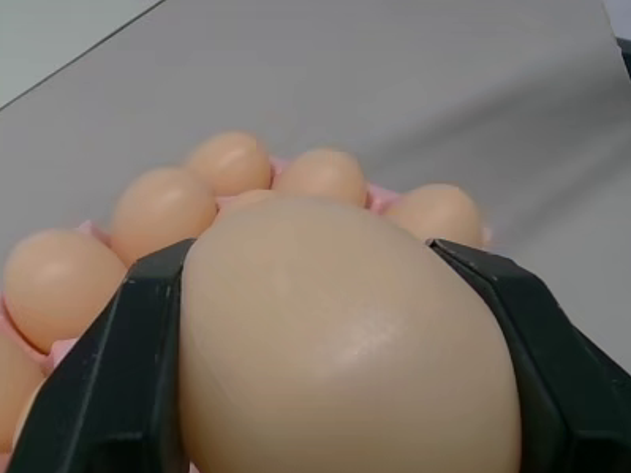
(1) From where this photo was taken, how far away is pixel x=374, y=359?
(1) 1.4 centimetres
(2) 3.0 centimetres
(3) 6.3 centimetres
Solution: 3
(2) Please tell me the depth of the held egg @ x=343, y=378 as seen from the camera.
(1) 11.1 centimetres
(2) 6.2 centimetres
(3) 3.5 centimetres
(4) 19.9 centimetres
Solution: 2
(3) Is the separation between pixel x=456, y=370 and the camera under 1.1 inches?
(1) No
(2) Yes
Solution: 1
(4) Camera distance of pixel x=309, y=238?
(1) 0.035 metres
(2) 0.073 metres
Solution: 2
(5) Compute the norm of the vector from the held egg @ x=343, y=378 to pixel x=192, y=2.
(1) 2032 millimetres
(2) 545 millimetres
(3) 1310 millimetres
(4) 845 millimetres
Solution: 2
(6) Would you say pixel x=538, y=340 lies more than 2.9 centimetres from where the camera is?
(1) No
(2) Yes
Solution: 2
